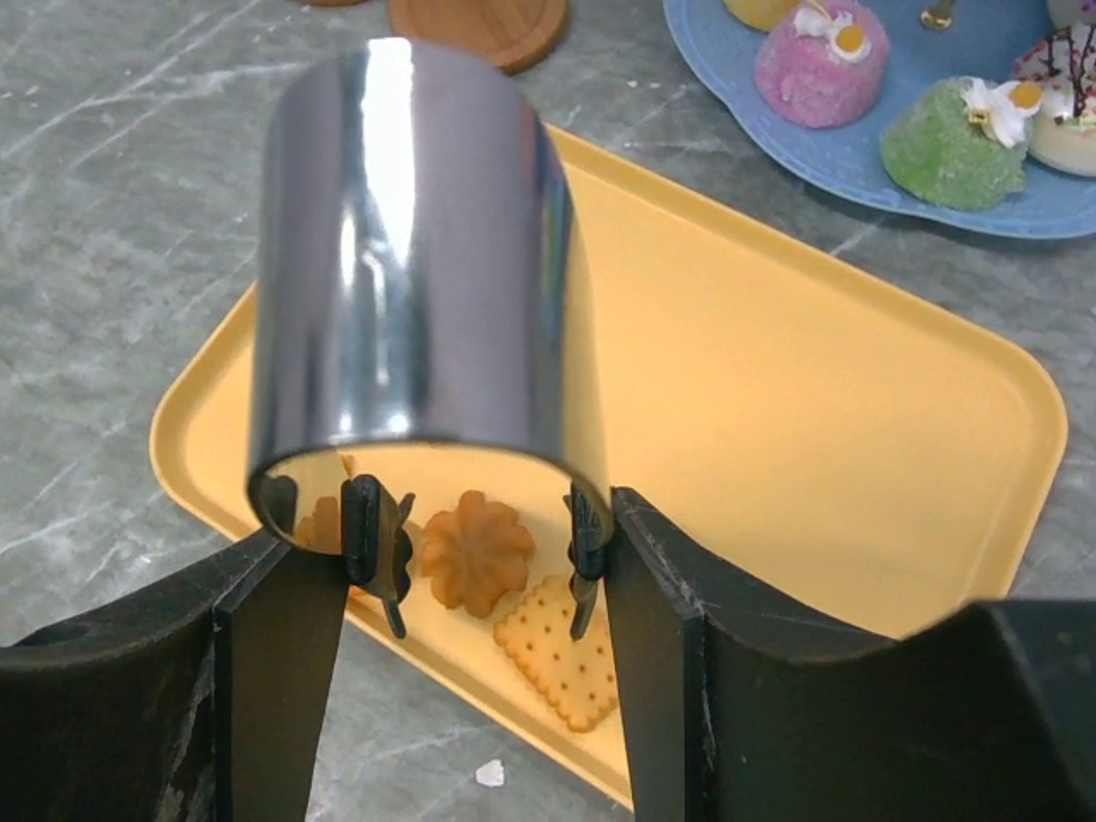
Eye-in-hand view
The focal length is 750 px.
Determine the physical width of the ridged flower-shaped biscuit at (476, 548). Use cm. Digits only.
4.1
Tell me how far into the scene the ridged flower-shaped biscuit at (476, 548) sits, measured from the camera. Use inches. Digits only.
10.8
